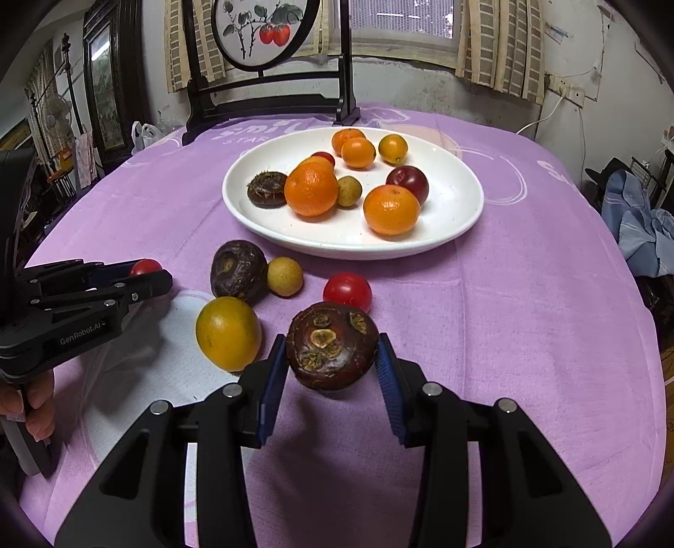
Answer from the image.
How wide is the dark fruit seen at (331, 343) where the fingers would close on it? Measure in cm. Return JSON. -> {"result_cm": 3.8}
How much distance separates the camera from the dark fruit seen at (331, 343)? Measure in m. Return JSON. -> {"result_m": 0.106}
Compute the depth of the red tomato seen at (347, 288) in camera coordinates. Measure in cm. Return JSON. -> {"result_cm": 14.6}
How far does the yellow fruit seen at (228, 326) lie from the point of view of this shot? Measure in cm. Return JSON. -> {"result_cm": 12.2}
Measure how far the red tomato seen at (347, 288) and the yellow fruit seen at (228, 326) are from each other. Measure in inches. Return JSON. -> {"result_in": 2.7}
